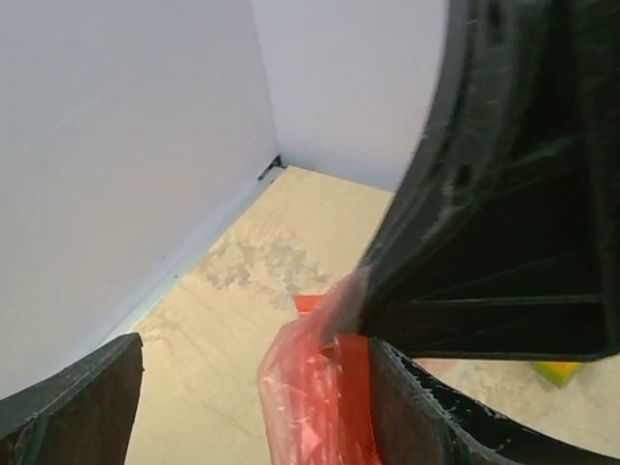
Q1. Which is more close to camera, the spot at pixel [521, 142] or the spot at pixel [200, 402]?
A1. The spot at pixel [521, 142]

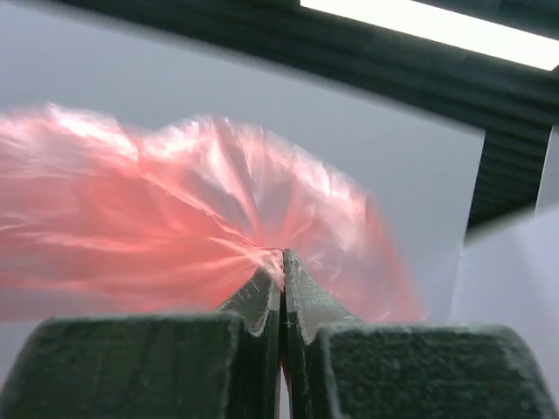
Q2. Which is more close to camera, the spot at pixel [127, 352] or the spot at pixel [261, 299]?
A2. The spot at pixel [127, 352]

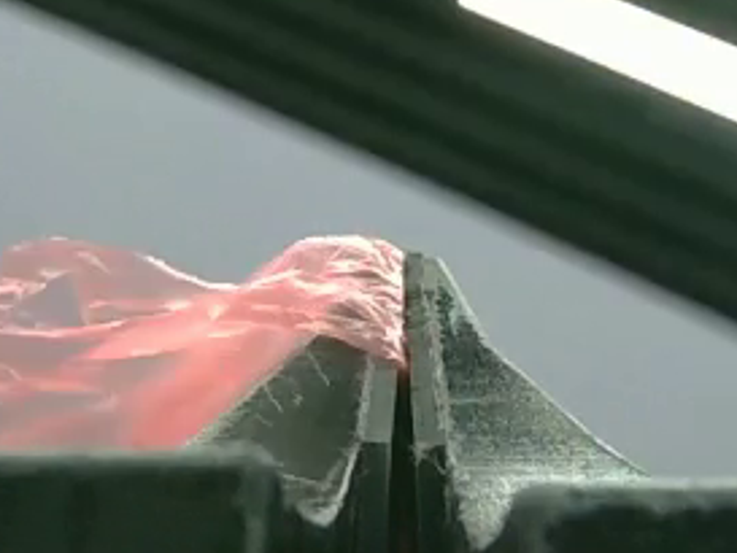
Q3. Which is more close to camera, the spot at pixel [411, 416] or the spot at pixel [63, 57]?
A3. The spot at pixel [411, 416]

